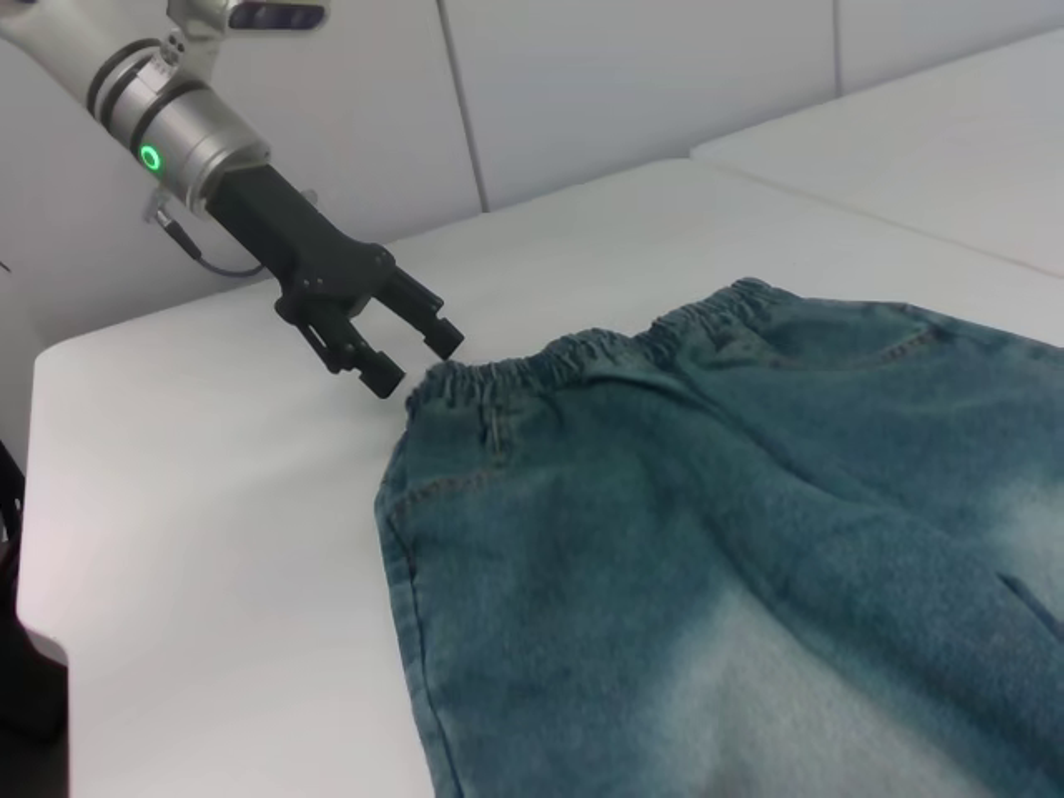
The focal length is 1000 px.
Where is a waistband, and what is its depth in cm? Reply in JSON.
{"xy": [743, 303], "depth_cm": 59.7}
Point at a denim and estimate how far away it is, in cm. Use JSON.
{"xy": [737, 549], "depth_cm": 42.3}
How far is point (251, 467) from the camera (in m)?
0.575
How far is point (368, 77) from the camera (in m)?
0.828
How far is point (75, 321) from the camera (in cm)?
85.4
